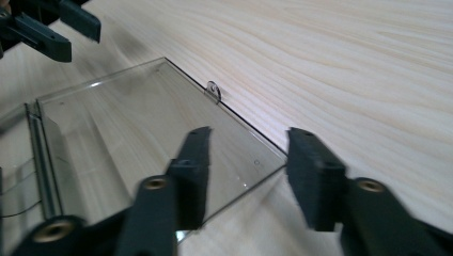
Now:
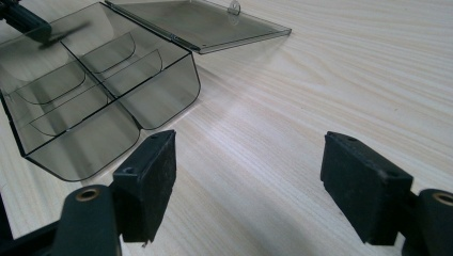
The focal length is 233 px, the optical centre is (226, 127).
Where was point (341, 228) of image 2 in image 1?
out of view
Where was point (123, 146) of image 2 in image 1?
out of view
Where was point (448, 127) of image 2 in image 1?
out of view
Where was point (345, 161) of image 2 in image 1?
on the gripper
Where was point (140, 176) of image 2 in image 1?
on the gripper
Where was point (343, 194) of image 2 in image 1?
on the gripper
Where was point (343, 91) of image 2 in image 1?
out of view
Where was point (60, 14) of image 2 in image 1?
[30, 77]
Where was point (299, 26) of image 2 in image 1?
hidden
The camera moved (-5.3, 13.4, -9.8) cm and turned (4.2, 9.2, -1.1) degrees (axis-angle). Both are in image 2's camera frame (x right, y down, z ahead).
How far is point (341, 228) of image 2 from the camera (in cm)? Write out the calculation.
Match in image 1: out of view, so can't triangulate
Estimated depth ≈ 12.4 cm
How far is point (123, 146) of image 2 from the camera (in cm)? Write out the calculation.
Match in image 1: out of view, so can't triangulate
Estimated depth ≈ 17.6 cm
